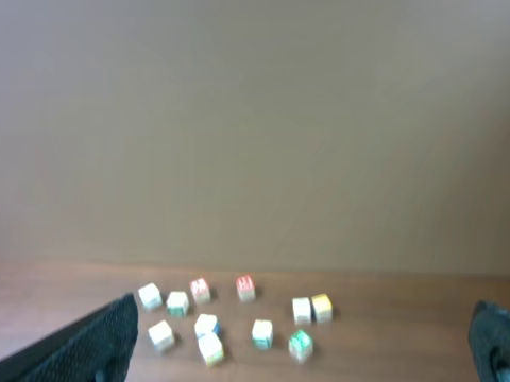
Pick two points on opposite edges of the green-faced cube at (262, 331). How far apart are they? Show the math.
Physical size ≈ 4.8 cm
Edges: (262, 320), (262, 349)
Size in the image = 349 − 320 = 29 px
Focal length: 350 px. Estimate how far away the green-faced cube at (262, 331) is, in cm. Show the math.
Depth = focal length × physical size ÷ size in the image = 350 × 4.8 ÷ 29 = 57.9 cm
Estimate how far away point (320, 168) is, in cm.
63.3
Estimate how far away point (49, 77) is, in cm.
57.3
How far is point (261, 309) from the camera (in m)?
0.659
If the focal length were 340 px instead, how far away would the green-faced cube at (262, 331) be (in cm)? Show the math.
Depth = focal length × physical size ÷ size in the image = 340 × 4.8 ÷ 29 = 56.3 cm
